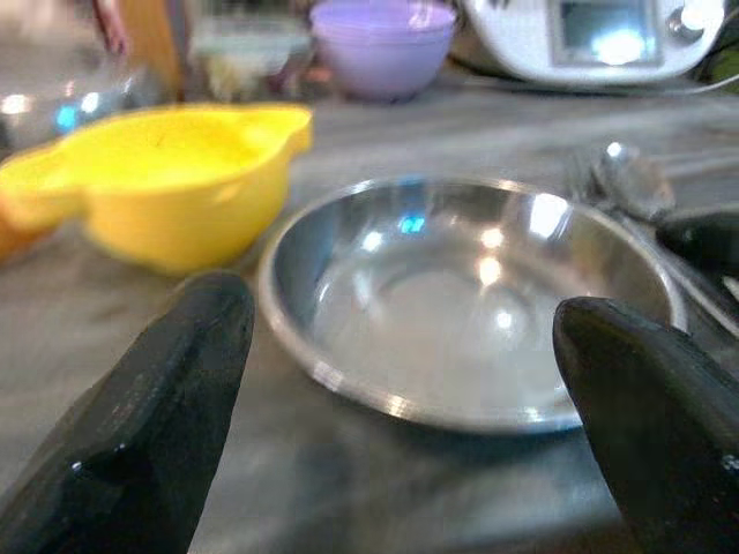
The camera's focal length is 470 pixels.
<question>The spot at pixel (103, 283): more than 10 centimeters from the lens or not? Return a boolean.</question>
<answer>True</answer>
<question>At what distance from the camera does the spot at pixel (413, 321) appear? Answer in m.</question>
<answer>0.204 meters</answer>
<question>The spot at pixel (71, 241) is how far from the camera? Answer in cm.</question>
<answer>24.4 centimeters</answer>
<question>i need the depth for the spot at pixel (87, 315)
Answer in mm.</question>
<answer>202 millimeters</answer>
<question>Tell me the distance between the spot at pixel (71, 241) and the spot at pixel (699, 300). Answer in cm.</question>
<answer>31.3 centimeters</answer>
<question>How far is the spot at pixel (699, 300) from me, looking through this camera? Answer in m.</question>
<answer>0.216 meters</answer>
